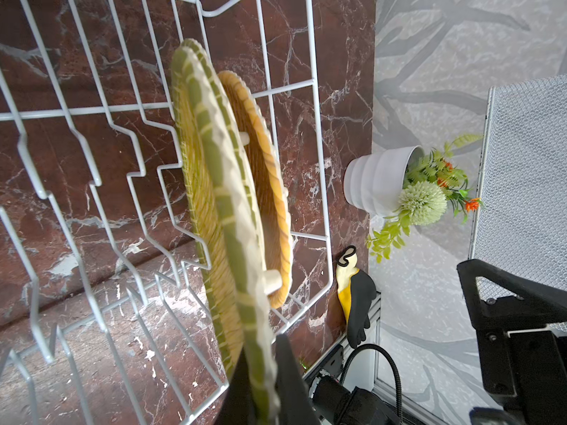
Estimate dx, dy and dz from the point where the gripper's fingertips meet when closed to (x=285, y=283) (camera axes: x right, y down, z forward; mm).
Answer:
(7, -11, 44)

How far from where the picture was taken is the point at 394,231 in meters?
0.392

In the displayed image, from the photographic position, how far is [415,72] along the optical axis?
0.545m

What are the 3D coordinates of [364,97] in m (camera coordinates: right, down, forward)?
(0.165, -0.225, 0.508)

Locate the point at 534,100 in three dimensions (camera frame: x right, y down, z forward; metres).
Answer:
(0.419, -0.176, 0.429)

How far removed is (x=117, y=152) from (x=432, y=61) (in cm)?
60.9

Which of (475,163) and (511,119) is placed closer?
(511,119)

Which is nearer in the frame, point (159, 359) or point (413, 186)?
point (159, 359)

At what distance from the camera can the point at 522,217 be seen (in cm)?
47.8

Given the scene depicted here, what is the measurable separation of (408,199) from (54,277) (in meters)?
0.429

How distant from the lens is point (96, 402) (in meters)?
0.216

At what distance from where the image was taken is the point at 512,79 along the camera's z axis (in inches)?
17.92

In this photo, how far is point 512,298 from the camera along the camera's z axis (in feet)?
0.705

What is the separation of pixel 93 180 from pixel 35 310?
106mm

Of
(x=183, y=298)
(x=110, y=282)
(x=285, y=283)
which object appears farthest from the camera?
(x=183, y=298)

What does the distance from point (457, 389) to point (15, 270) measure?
869 mm

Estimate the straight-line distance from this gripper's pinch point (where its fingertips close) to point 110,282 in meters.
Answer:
0.196

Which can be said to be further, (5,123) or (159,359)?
(159,359)

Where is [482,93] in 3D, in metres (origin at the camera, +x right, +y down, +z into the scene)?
(0.380, -0.215, 0.486)

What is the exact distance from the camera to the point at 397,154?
422mm

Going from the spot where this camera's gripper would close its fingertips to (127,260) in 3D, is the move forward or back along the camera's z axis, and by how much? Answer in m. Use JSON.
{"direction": "forward", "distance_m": 0.123}

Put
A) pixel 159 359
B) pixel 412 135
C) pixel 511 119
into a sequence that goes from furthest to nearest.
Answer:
1. pixel 412 135
2. pixel 511 119
3. pixel 159 359

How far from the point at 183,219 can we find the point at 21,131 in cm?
13.9

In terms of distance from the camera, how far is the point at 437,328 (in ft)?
2.062

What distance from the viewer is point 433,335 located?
63.8 cm

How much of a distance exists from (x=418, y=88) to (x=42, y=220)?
0.664 metres

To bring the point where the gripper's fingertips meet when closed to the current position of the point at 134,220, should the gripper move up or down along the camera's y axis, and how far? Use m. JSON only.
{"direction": "up", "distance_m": 0.043}
